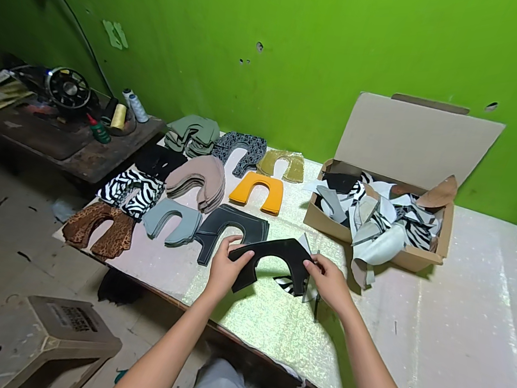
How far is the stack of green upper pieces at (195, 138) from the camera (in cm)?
82.9
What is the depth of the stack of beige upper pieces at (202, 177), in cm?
71.1
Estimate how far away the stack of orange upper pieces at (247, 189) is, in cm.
70.5
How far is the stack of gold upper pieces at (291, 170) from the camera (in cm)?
78.3
